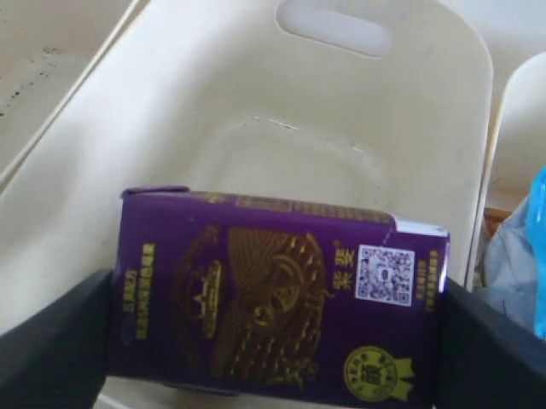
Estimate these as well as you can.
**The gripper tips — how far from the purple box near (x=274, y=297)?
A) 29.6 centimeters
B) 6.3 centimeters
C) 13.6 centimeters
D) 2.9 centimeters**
D) 2.9 centimeters

